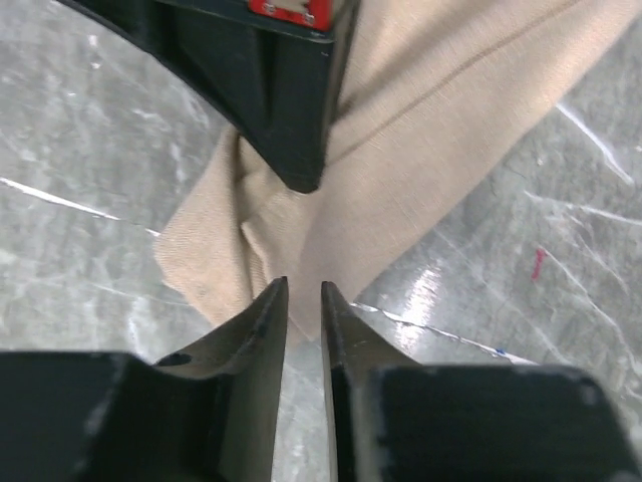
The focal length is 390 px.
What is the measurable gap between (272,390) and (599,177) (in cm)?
17.6

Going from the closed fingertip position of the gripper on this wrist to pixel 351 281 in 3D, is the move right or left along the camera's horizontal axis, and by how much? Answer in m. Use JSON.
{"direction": "right", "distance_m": 0.021}

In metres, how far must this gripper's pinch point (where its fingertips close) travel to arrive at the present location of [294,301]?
0.045

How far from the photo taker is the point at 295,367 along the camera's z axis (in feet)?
0.655

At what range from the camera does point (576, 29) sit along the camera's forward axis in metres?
0.158

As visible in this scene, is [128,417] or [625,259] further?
[625,259]

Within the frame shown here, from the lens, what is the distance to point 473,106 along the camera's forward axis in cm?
16.9

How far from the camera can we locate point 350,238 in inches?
7.30

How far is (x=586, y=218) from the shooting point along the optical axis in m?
0.183

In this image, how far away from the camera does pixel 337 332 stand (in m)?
0.093

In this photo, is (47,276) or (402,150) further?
(47,276)

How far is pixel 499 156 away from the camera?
0.585 ft

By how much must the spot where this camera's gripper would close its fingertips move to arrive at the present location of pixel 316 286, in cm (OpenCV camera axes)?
(0.4, 0.3, 4.2)

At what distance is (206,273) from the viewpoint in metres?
0.188

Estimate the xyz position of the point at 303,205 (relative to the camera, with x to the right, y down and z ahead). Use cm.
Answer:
(-0.8, -1.8, 18.4)

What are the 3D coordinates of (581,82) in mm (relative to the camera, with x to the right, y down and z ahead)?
(119, -73, 176)

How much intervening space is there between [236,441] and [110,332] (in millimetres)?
169

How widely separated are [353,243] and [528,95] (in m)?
0.098

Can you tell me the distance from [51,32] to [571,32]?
23.2 centimetres

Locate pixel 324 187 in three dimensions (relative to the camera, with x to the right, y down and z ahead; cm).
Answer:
(0.2, -2.6, 18.1)

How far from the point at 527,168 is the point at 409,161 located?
5.7 cm

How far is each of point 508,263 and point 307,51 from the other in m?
0.135

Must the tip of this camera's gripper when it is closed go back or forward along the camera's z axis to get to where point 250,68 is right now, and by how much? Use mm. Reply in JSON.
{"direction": "back", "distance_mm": 18}

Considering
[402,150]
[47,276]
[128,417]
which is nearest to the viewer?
[128,417]

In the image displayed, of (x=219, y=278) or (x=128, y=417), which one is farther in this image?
(x=219, y=278)

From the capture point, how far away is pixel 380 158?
17.7 cm

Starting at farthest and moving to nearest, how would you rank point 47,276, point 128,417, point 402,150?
point 47,276 → point 402,150 → point 128,417
